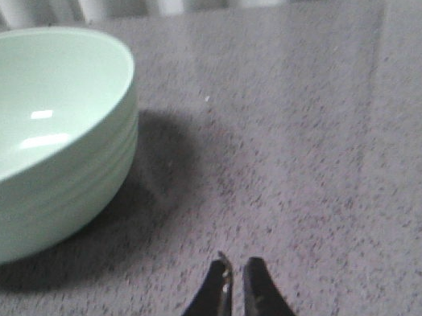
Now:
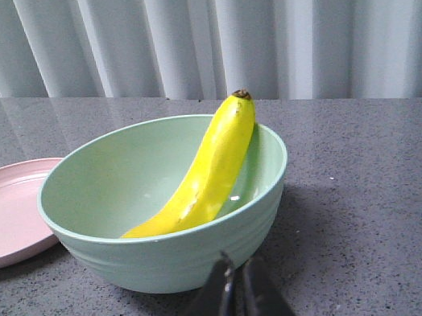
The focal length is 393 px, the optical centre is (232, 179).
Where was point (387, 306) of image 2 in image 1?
[269, 230]
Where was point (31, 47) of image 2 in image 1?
out of view
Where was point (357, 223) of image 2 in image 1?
[235, 145]
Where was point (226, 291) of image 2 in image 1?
on the gripper
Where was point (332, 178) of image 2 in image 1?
[207, 98]
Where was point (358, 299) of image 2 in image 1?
[238, 228]
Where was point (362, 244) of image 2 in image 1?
[240, 166]
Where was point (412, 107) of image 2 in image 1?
[289, 12]
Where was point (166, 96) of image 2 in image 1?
[6, 23]
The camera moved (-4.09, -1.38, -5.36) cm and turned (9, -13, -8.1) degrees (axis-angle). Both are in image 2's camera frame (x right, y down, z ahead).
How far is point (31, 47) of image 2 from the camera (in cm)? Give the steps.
Match in image 1: out of view, so can't triangulate
Depth by eye ≈ 79.9 cm
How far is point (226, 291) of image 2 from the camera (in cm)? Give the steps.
Match in image 1: it moves with the camera, so can't triangulate
Depth by eye ≈ 9.2 cm
